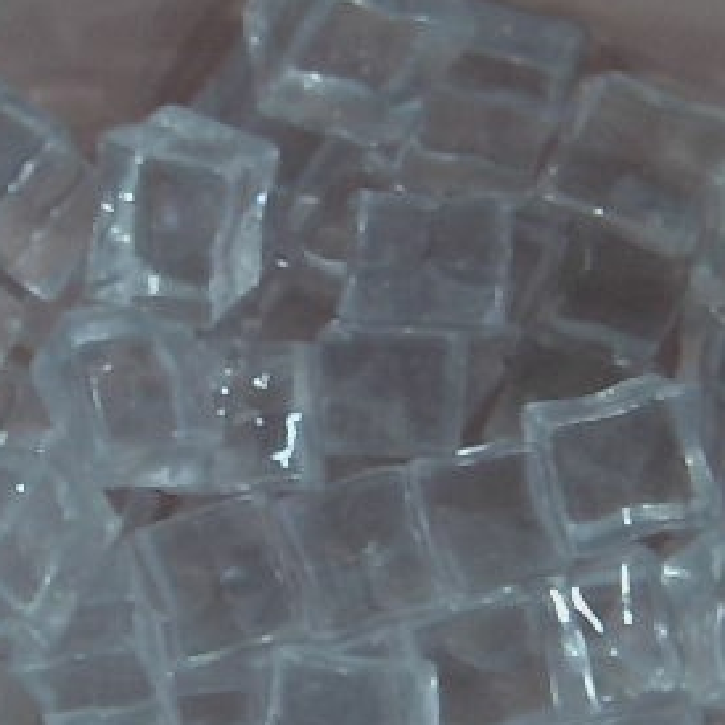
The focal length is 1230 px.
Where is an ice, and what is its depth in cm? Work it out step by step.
Location: (181, 178)
Edges: (164, 312), (194, 111)
Size in pixels = √((194 − 164)² + (312 − 111)²) = 203 px
Physical size ≈ 2.9 cm
Distance from the camera = focal length × physical size ÷ size in pixels = 1230 × 2.9 ÷ 203 = 17.6 cm
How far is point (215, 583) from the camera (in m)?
0.189
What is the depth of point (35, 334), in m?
0.180
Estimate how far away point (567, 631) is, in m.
0.191
